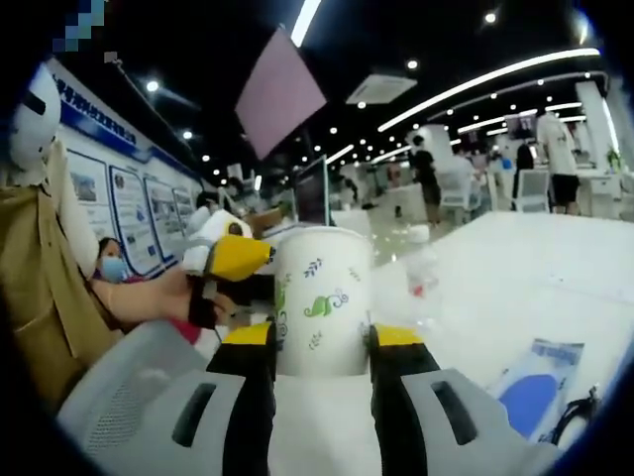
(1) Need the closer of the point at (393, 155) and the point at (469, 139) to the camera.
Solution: point at (469, 139)
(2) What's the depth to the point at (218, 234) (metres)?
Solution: 0.21
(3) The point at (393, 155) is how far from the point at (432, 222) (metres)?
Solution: 2.04
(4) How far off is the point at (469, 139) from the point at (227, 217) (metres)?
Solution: 3.62
